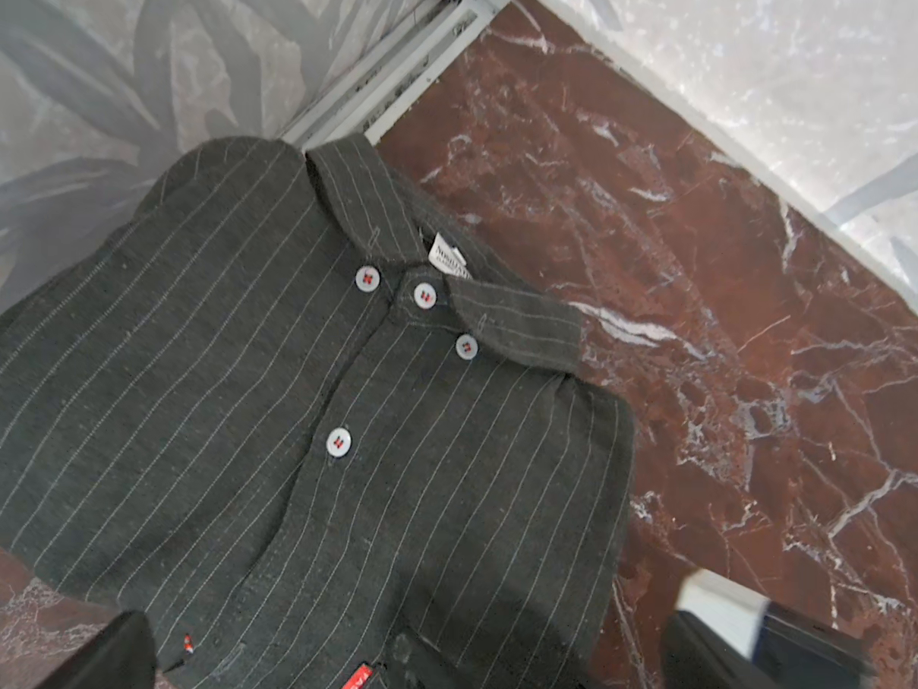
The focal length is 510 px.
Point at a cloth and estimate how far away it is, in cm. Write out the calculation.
Position in the image: (181, 374)
Opposite edges: (83, 260), (577, 665)
Span in pixels = sqrt((577 - 83)^2 + (665 - 260)^2) = 639 px
Real span ≈ 23.9 cm
Distance from the camera = focal length * real span / span in pixels = 510 * 23.9 / 639 = 19.1 cm
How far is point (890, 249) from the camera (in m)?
0.441
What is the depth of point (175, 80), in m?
0.300
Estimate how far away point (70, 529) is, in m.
0.192
